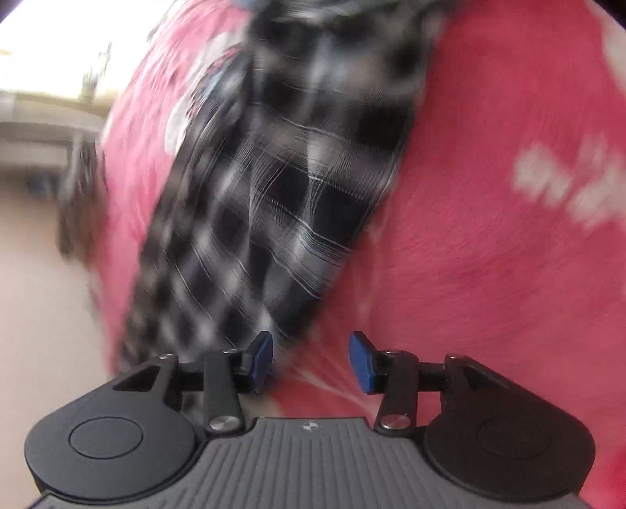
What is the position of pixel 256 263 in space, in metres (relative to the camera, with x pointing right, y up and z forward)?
(-0.041, 0.003, 0.220)

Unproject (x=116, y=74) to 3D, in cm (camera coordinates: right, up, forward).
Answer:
(-140.9, 139.3, 139.2)

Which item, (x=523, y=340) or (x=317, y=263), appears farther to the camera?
(x=317, y=263)

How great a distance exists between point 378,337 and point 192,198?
229 millimetres

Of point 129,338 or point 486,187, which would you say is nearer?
point 486,187

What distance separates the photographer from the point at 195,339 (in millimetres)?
271

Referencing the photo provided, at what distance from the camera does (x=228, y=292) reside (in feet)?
0.79

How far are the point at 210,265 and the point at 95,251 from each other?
531 mm

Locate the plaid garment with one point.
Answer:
[290, 187]

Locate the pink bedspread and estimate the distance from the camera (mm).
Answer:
(509,242), 127 mm

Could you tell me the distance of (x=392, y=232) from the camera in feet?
0.55

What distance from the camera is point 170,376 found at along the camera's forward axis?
7.1 centimetres

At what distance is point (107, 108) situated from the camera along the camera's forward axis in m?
1.36

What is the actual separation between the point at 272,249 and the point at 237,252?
0.142ft

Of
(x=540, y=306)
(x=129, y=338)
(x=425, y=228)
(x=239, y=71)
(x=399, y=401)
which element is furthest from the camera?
(x=129, y=338)

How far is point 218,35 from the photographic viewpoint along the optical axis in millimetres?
313

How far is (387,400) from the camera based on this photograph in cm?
6.5

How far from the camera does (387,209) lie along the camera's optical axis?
6.62 inches

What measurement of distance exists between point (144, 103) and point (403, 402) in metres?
0.63
